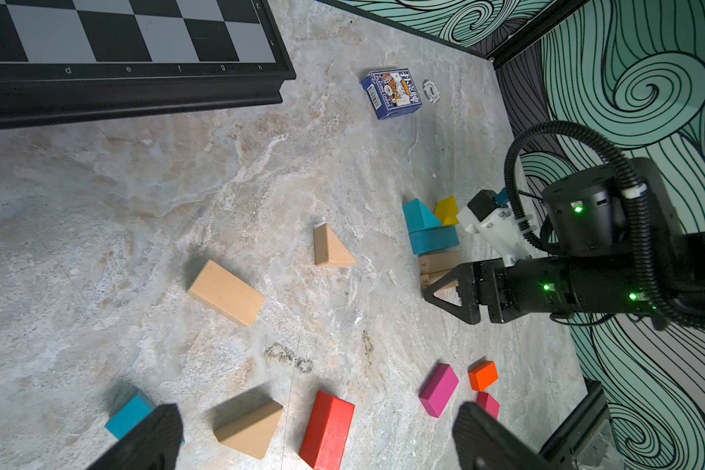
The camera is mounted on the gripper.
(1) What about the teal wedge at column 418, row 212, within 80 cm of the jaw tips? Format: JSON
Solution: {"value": true}
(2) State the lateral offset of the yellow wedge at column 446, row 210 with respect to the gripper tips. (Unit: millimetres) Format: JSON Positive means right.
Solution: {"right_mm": 193}
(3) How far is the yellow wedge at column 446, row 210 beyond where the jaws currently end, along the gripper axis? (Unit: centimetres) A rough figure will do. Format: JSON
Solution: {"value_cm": 33}
